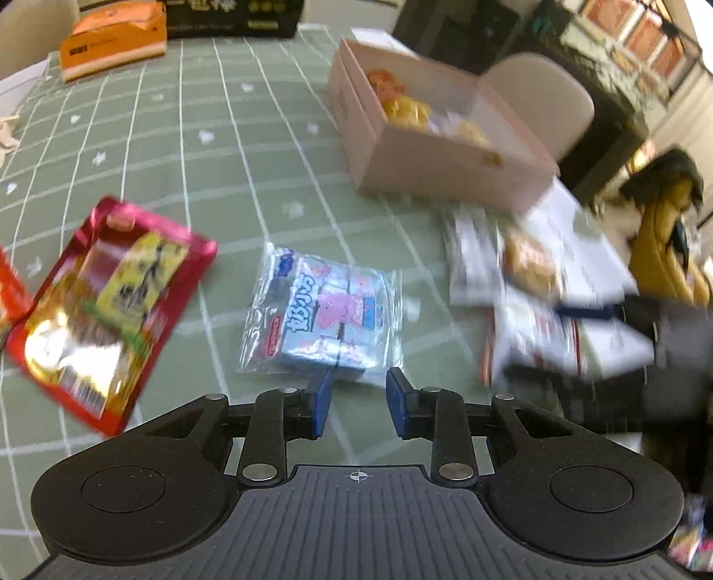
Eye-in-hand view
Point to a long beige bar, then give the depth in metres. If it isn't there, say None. None
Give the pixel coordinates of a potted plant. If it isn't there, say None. None
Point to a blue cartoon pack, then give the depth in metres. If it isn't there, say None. (323, 312), 0.17 meters
